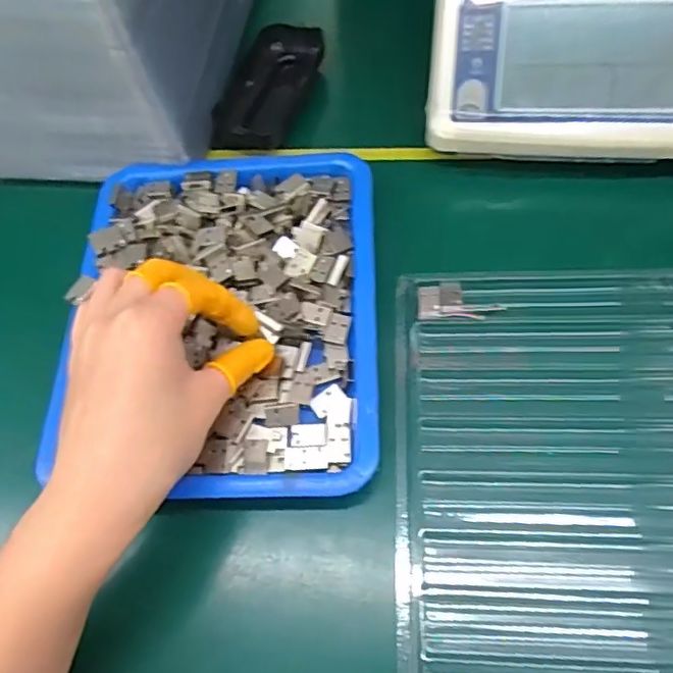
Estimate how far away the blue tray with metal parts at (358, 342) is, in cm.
33.4
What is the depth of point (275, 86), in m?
0.412
